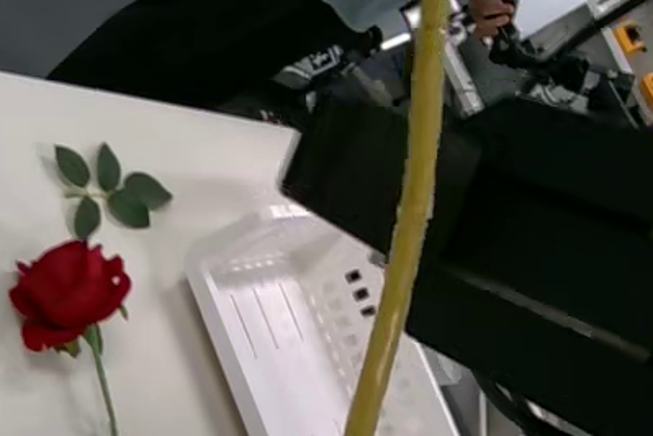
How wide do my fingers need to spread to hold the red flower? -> 0.082 metres.
